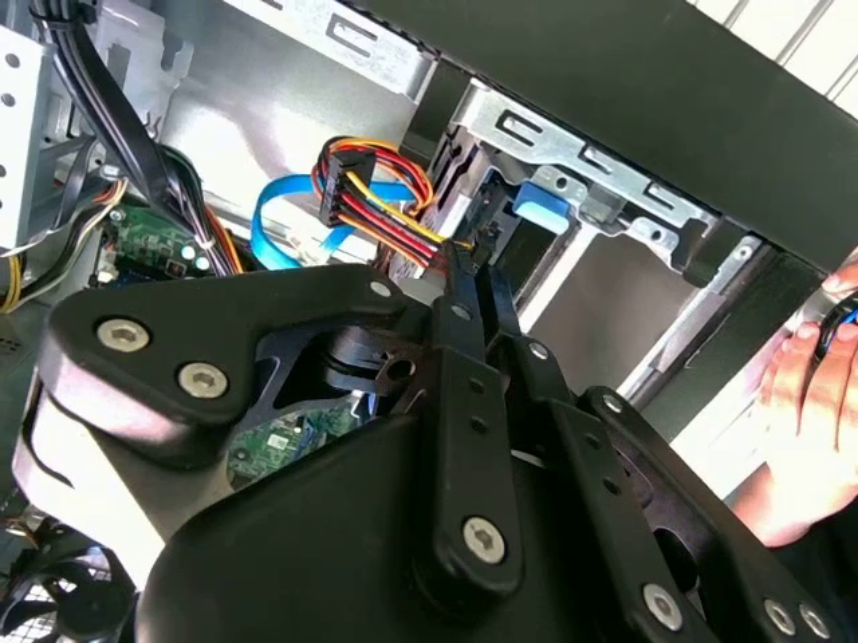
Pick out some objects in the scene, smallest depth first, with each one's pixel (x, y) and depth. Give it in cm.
blue plastic latch: [532, 202]; 15.2 cm
multicolored wire bundle: [402, 232]; 16.3 cm
black cable connector: [362, 164]; 16.6 cm
black cable bundle: [172, 186]; 23.0 cm
multicolored wire bundle: [209, 233]; 24.6 cm
multicolored wire bundle: [85, 224]; 29.5 cm
green circuit board: [140, 244]; 30.8 cm
black cooling fan: [74, 588]; 32.8 cm
green circuit board: [256, 453]; 39.0 cm

